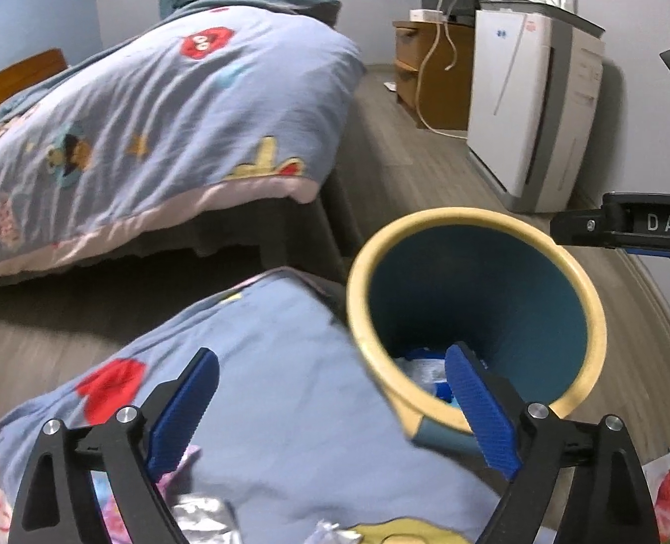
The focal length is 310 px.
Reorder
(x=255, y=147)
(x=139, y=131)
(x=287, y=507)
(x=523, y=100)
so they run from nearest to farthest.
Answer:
(x=287, y=507), (x=255, y=147), (x=139, y=131), (x=523, y=100)

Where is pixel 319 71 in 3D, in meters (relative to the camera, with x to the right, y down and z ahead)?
(-0.015, -0.205, 0.263)

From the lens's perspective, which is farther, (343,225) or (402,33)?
(402,33)

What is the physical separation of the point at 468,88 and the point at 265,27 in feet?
3.619

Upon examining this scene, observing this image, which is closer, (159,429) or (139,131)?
(159,429)

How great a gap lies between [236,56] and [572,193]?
1.008 meters

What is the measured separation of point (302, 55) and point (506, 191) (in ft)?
2.462

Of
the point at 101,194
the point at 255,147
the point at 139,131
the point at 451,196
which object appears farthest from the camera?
the point at 451,196

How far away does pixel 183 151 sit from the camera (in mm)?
310

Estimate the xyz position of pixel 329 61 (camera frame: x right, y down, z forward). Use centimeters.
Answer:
(-0.6, -22.5, 27.1)

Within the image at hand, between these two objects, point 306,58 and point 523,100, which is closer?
point 306,58

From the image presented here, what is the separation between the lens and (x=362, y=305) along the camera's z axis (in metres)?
0.254

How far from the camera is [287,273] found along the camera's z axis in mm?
335

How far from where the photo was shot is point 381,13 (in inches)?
77.96

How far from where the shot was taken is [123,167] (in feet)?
1.172

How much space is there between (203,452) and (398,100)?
1.780 meters

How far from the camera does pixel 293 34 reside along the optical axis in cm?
27.8

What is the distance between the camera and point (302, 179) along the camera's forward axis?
0.861 ft

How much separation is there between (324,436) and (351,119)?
1439mm

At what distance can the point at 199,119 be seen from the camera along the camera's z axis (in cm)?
29.5

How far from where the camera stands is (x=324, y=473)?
0.185 meters

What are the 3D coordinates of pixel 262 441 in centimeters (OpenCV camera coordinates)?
(-5.5, 13.0, 20.5)
